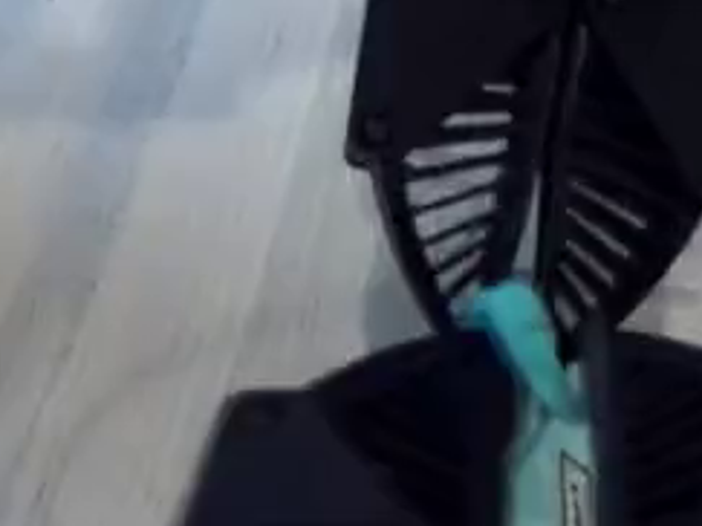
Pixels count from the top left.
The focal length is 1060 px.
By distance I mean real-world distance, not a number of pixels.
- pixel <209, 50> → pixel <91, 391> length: 124 millimetres
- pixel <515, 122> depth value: 222 millimetres
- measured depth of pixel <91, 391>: 319 millimetres
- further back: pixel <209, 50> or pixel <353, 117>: Pixel <209, 50>
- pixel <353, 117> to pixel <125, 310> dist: 140 millimetres
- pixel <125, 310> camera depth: 330 millimetres
